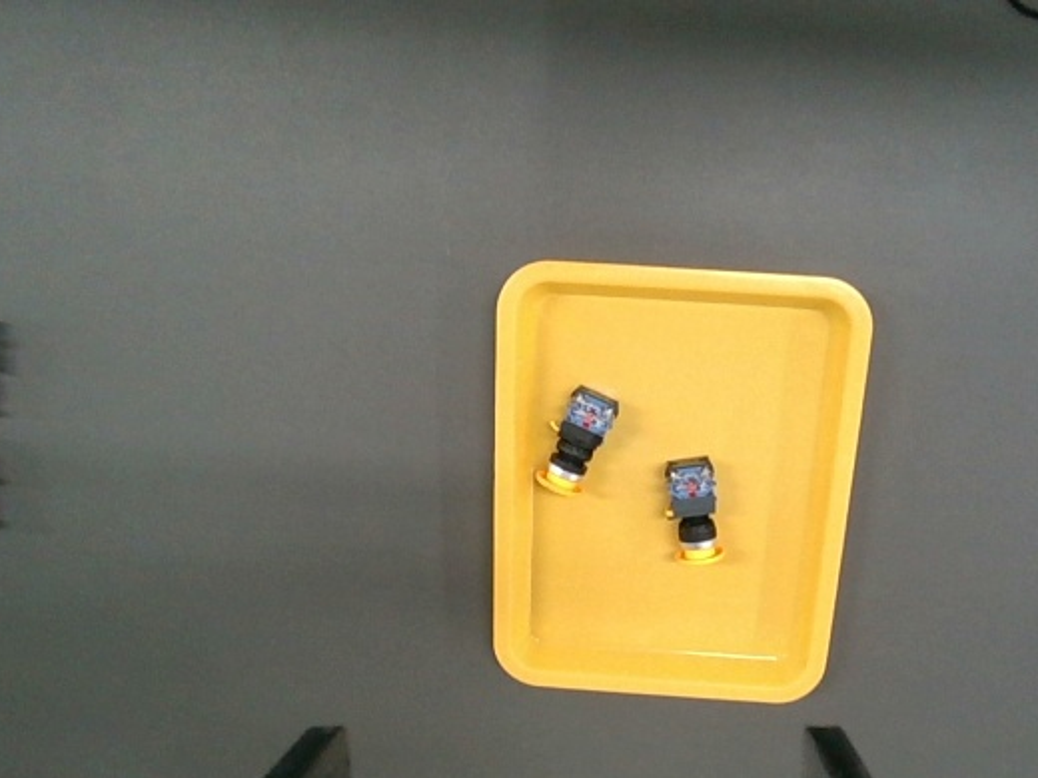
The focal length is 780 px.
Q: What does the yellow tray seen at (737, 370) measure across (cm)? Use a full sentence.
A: The span of the yellow tray seen at (737, 370) from edge to edge is 26.4 cm.
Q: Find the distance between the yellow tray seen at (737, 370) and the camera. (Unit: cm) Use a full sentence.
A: The yellow tray seen at (737, 370) lies at roughly 58.0 cm from the camera.
